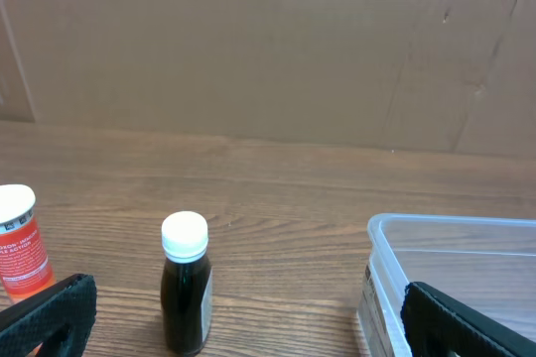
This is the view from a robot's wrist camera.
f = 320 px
Operator: Told to pick the object farther right in the photo, which should the robot choose: the dark bottle at column 186, row 281 or the white round cap at column 3, row 202?
Robot: The dark bottle
Operator: If the camera pans right, does the dark bottle at column 186, row 281 leave the frame earlier or later than whatever is at the centre right now?
Robot: Earlier
